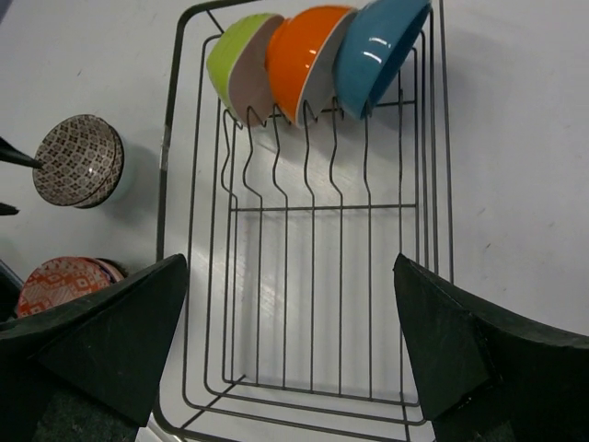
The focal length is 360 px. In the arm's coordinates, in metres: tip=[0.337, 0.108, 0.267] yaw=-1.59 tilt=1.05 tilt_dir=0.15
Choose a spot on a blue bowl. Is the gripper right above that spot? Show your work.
Blue bowl: at (383, 32)
Where the gripper would land: (366, 270)
Offset right in the picture ≈ 0.035 m
Offset up in the picture ≈ 0.179 m
Picture right, in the arm's axes = (cos(yaw), sin(yaw)) = (cos(-1.59), sin(-1.59)) = (-0.019, -1.000)
Picture up, in the arm's axes = (-sin(yaw), cos(yaw)) = (1.000, -0.019)
Move = offset right × picture right + offset up × picture up = 0.035 × (-0.019, -1.000) + 0.179 × (1.000, -0.019) = (0.178, -0.038) m
Target = tip + move = (0.337, 0.108) + (0.178, -0.038) = (0.515, 0.070) m
Length of the move = √(0.178² + (-0.038)²) = 0.182 m
Lined up (within 0.02 m)? 0.182 ≥ 0.02, so no
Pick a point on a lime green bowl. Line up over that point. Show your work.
Lime green bowl: at (236, 60)
Where the gripper would land: (366, 270)
Offset right in the picture ≈ -0.092 m
Offset up in the picture ≈ 0.181 m
Picture right, in the arm's axes = (cos(yaw), sin(yaw)) = (cos(-1.59), sin(-1.59)) = (-0.019, -1.000)
Picture up, in the arm's axes = (-sin(yaw), cos(yaw)) = (1.000, -0.019)
Move = offset right × picture right + offset up × picture up = -0.092 × (-0.019, -1.000) + 0.181 × (1.000, -0.019) = (0.183, 0.089) m
Target = tip + move = (0.337, 0.108) + (0.183, 0.089) = (0.520, 0.197) m
Length of the move = √(0.183² + 0.089²) = 0.203 m
Lined up already (within 0.02 m)? 0.203 ≥ 0.02, so no
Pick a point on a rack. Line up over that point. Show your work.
Rack: at (311, 216)
Where the gripper would land: (366, 270)
Offset right in the picture ≈ -0.060 m
Offset up in the picture ≈ 0.060 m
Picture right, in the arm's axes = (cos(yaw), sin(yaw)) = (cos(-1.59), sin(-1.59)) = (-0.019, -1.000)
Picture up, in the arm's axes = (-sin(yaw), cos(yaw)) = (1.000, -0.019)
Move = offset right × picture right + offset up × picture up = -0.060 × (-0.019, -1.000) + 0.060 × (1.000, -0.019) = (0.061, 0.059) m
Target = tip + move = (0.337, 0.108) + (0.061, 0.059) = (0.398, 0.167) m
Length of the move = √(0.061² + 0.059²) = 0.085 m
Lined up already (within 0.02 m)? 0.085 ≥ 0.02, so no
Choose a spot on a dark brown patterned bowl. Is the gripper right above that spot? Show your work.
Dark brown patterned bowl: at (76, 152)
Where the gripper would land: (366, 270)
Offset right in the picture ≈ -0.367 m
Offset up in the picture ≈ 0.153 m
Picture right, in the arm's axes = (cos(yaw), sin(yaw)) = (cos(-1.59), sin(-1.59)) = (-0.019, -1.000)
Picture up, in the arm's axes = (-sin(yaw), cos(yaw)) = (1.000, -0.019)
Move = offset right × picture right + offset up × picture up = -0.367 × (-0.019, -1.000) + 0.153 × (1.000, -0.019) = (0.160, 0.364) m
Target = tip + move = (0.337, 0.108) + (0.160, 0.364) = (0.497, 0.472) m
Length of the move = √(0.160² + 0.364²) = 0.398 m
Lined up (within 0.02 m)? 0.398 ≥ 0.02, so no
